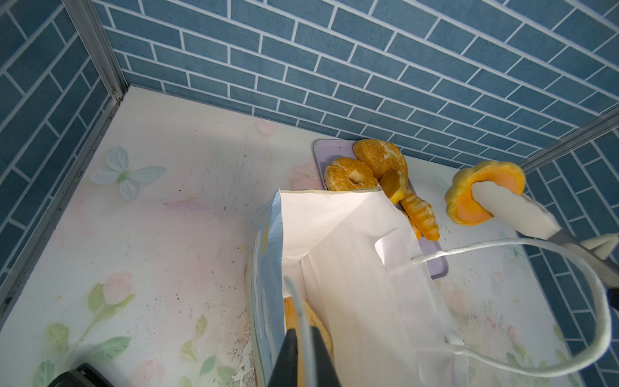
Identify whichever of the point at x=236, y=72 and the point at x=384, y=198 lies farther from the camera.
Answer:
The point at x=236, y=72
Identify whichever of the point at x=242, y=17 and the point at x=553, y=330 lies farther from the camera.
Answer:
The point at x=553, y=330
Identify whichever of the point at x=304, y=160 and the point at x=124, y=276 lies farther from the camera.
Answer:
The point at x=304, y=160
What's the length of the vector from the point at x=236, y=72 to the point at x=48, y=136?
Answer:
13.8 inches
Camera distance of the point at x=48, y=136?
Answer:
14.7 inches
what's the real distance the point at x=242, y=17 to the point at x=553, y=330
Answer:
39.2 inches
